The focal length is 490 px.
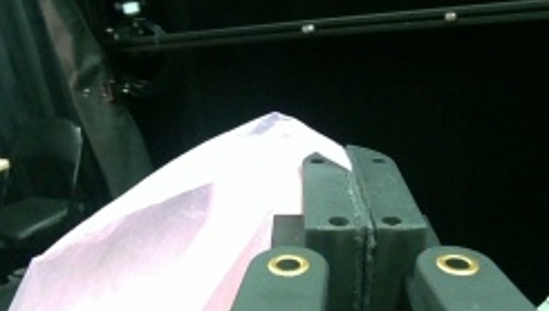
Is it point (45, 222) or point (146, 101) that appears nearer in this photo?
point (146, 101)

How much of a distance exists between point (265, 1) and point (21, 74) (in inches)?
71.38

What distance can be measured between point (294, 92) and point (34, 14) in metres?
1.937

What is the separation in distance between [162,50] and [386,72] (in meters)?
0.665

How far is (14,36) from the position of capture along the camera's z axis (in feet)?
8.344

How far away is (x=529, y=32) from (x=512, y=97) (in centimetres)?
13.9

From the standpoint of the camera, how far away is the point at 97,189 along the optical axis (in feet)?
7.316

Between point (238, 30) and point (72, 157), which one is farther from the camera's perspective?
point (72, 157)

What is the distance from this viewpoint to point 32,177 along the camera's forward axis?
2525mm

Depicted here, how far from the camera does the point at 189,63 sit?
4.725 ft

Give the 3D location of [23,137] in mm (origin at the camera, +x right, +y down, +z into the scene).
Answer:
(-1141, -78, 2294)

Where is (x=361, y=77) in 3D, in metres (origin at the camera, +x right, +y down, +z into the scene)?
(0.215, -0.191, 1.192)

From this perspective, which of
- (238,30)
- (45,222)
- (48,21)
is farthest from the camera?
(45,222)

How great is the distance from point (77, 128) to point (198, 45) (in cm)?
99.0

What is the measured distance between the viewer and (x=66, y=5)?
144.8 cm

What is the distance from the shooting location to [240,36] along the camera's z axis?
128.8 centimetres

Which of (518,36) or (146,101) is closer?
(518,36)

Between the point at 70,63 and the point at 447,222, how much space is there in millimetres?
1191

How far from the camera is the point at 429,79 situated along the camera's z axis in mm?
1116

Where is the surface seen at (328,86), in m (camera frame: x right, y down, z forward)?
(0.139, -0.175, 1.245)

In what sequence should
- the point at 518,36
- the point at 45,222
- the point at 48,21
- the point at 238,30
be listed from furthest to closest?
the point at 45,222
the point at 48,21
the point at 238,30
the point at 518,36

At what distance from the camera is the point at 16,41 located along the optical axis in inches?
100.39

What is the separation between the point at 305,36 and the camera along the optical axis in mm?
1197
